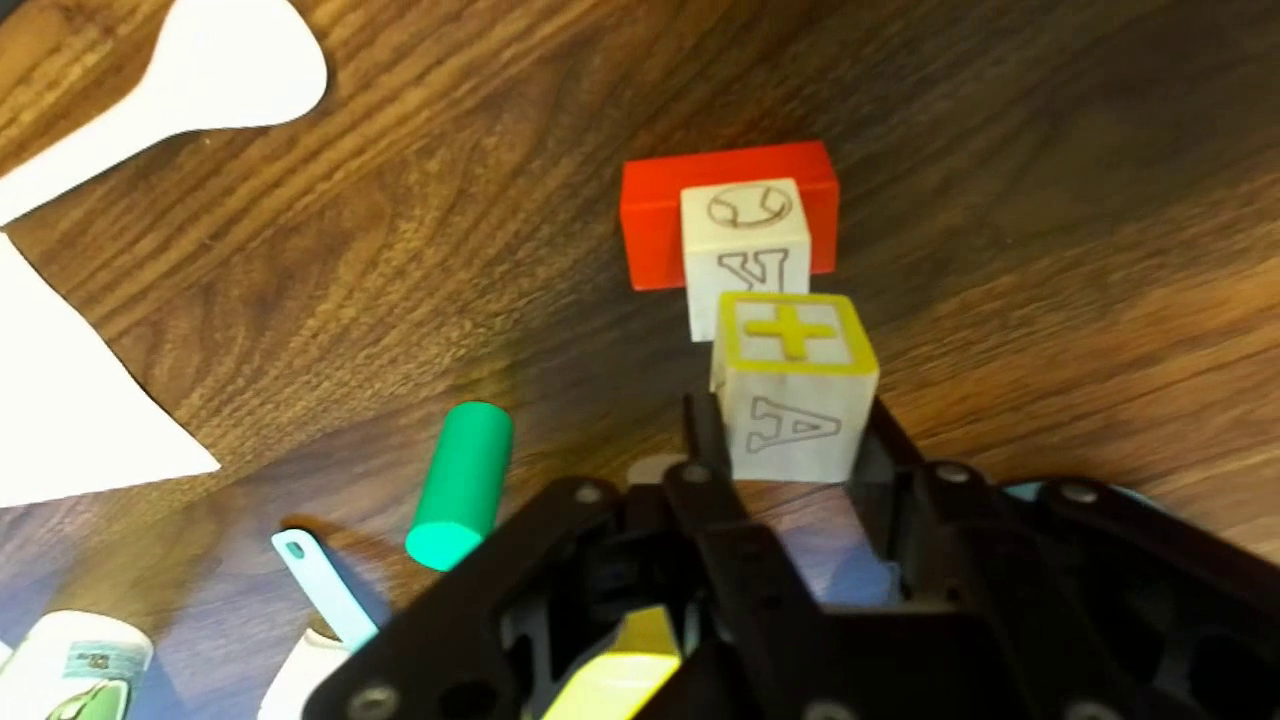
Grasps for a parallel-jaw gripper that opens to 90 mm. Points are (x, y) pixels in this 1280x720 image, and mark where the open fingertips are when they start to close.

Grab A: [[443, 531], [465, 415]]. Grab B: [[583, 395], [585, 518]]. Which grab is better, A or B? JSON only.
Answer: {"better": "A", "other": "misses"}

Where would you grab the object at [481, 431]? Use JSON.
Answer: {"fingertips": [[440, 414], [478, 532]]}

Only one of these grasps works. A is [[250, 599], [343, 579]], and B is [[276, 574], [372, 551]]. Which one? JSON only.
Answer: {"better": "B", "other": "finger_hits_object"}

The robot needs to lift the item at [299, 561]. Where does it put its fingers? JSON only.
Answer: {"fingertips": [[253, 568], [409, 573]]}

